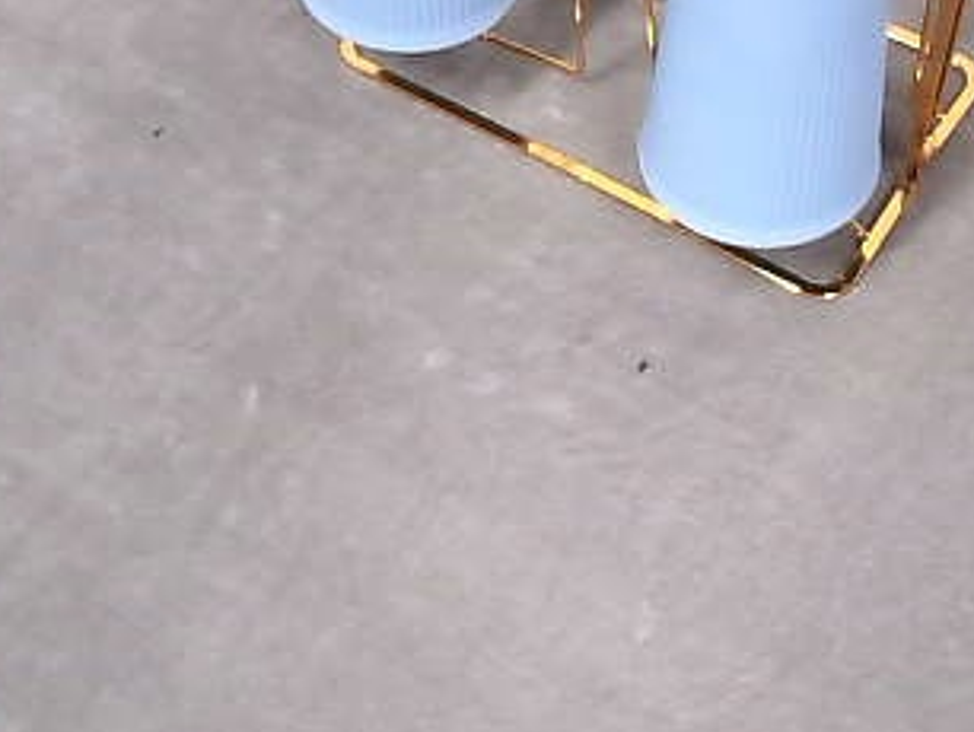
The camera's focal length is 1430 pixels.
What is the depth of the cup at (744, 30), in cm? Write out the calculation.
Actual size: about 6.5 cm
Edge pixels: (663, 26), (882, 39)
Size in the image = sqrt((882 - 663)^2 + (39 - 26)^2) = 219 px
Depth = focal length * actual size / size in the image = 1430 * 6.5 / 219 = 42.4 cm
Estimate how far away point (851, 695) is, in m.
0.452
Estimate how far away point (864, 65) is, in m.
0.423
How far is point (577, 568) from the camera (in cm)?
47.2
